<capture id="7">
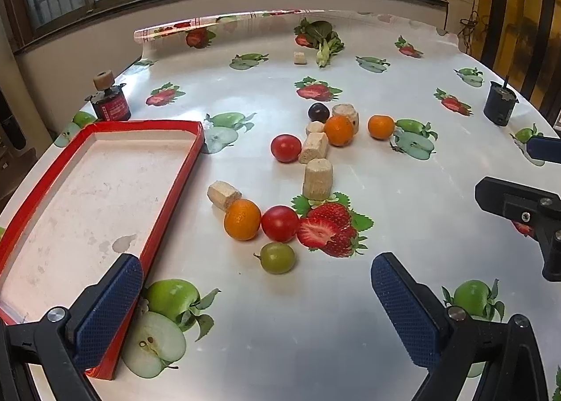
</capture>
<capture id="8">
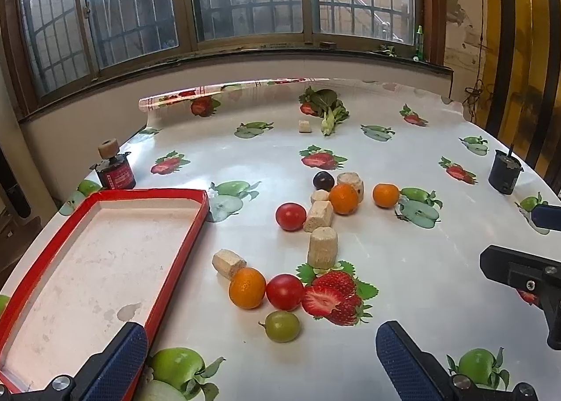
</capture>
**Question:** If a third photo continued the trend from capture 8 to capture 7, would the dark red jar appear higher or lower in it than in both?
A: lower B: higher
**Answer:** B

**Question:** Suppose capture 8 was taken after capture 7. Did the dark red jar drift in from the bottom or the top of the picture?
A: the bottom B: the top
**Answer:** B

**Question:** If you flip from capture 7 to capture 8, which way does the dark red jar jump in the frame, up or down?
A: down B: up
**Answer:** A

